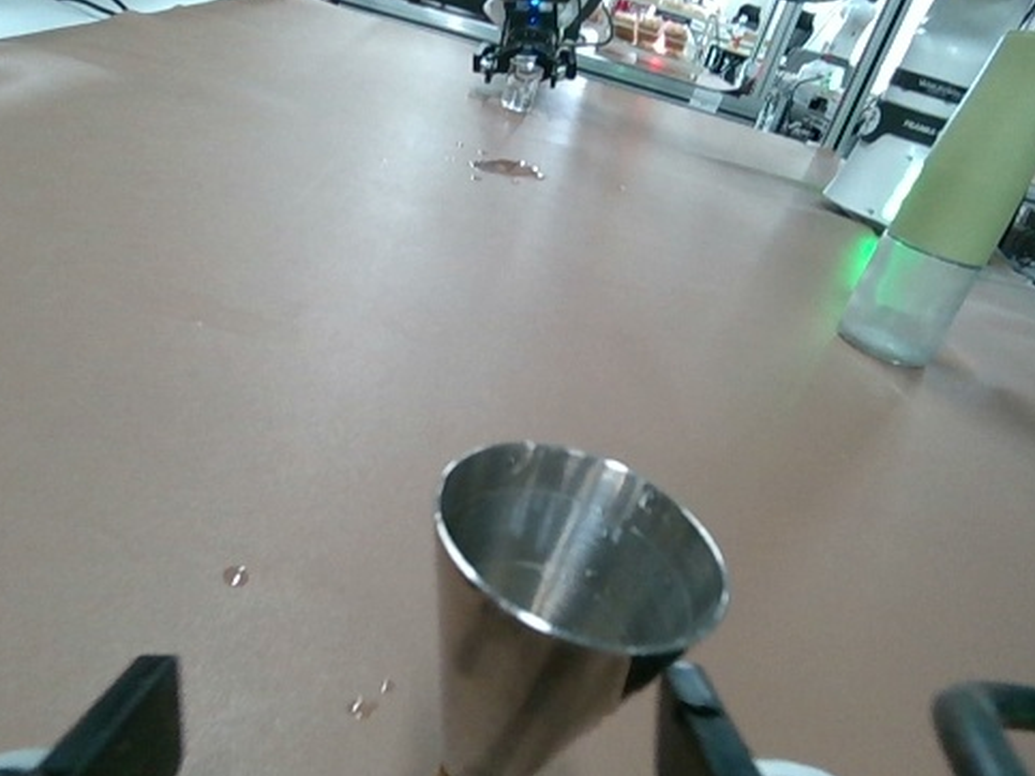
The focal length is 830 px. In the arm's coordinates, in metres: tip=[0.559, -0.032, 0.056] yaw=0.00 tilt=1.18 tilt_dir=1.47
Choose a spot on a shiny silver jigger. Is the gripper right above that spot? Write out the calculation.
Shiny silver jigger: at (581, 579)
Spot straight below the gripper: (419, 704)
Gap right in the picture ≈ 0.022 m
Gap up in the picture ≈ 0.000 m
Picture right, in the arm's axes = (cos(yaw), sin(yaw)) = (cos(0.00), sin(0.00)) = (1.000, 0.000)
Picture up, in the arm's axes = (-sin(yaw), cos(yaw)) = (0.000, 1.000)
Move = gap right · picture right + gap up · picture up = 0.022 · (1.000, 0.000) + 0.000 · (0.000, 1.000) = (0.022, 0.000) m
Goal = tip + move = (0.559, -0.032) + (0.022, 0.000) = (0.581, -0.032) m
Length of the move = √(0.022² + 0.000²) = 0.022 m
Lined up (within 0.02 m)? 0.022 ≥ 0.02, so no
